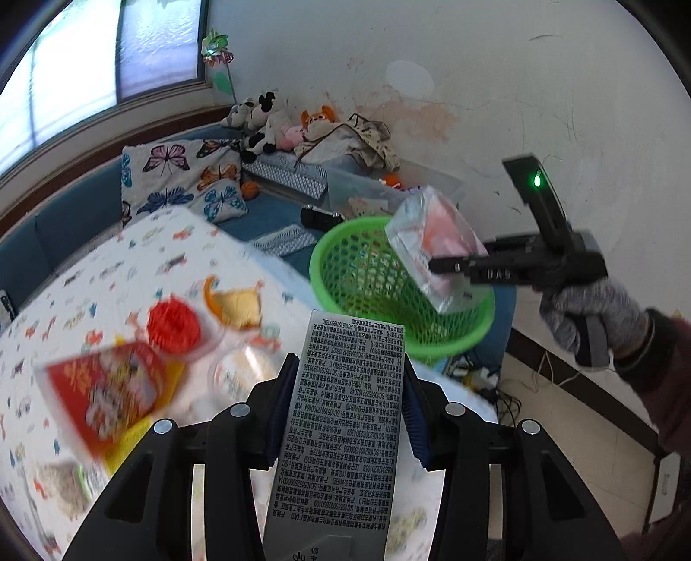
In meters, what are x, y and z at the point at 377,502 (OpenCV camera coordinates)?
(0.011, 0.070, 0.068)

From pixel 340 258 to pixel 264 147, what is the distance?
962 millimetres

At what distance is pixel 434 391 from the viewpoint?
8.8cm

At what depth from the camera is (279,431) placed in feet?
0.26

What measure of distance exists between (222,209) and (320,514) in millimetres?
1113

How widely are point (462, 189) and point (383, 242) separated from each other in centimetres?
59.1

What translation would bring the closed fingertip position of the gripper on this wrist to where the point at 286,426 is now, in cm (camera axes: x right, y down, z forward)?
(-2.0, 1.1, -4.8)

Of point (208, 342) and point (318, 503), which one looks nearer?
point (318, 503)

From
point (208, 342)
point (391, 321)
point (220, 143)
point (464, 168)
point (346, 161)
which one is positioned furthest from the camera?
point (220, 143)

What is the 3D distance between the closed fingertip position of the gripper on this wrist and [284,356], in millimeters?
140

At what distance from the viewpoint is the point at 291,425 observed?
83 millimetres

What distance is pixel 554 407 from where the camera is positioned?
83.7cm

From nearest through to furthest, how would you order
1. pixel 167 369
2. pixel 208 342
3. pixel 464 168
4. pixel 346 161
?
pixel 167 369
pixel 208 342
pixel 464 168
pixel 346 161

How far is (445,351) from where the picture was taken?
10.59 inches

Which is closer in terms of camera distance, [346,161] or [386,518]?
[386,518]

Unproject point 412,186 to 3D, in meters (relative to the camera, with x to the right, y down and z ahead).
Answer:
(0.259, -0.412, 0.943)

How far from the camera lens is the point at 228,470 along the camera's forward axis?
5.1cm

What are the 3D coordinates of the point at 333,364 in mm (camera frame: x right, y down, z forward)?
(-4, 26, 96)

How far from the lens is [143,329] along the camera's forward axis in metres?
0.25

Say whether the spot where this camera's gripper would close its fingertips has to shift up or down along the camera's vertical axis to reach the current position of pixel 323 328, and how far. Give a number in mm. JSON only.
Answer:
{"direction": "up", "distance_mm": 21}

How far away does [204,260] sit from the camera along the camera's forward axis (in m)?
0.35

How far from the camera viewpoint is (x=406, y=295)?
0.53 metres

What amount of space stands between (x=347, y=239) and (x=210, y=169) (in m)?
0.94

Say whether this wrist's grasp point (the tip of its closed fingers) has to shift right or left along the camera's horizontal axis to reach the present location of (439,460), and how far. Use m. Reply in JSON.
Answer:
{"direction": "right", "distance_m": 0.028}

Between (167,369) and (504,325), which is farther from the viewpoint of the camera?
(504,325)

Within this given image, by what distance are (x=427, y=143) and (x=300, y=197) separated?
1.806ft

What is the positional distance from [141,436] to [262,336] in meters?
0.16
